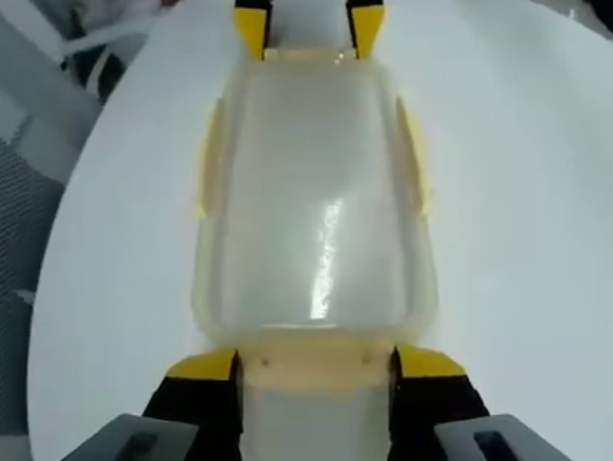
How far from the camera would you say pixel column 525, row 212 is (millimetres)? 152
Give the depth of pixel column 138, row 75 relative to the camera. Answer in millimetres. 209
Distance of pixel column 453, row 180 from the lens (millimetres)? 161
